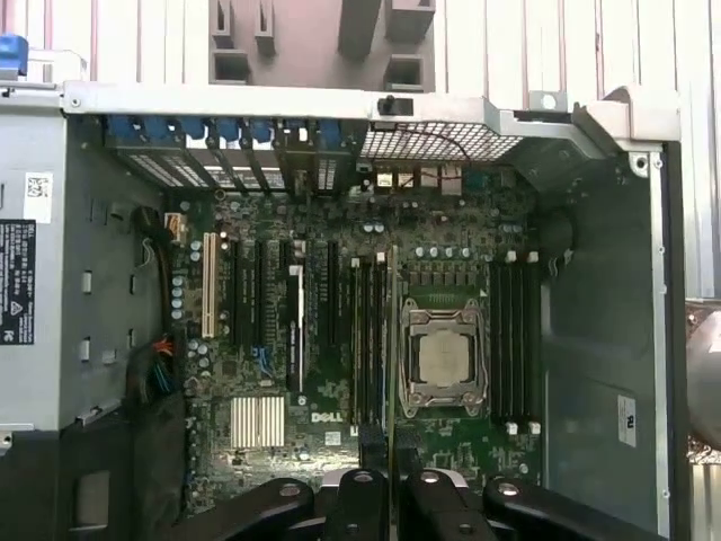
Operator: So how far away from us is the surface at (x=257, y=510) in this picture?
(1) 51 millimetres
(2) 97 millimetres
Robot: 2
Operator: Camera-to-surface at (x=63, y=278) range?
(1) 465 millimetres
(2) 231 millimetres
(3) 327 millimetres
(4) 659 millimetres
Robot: 2
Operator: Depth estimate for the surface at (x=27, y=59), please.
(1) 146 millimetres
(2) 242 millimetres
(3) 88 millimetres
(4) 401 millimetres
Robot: 2
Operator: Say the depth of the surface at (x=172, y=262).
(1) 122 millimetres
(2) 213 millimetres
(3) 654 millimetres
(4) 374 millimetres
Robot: 4
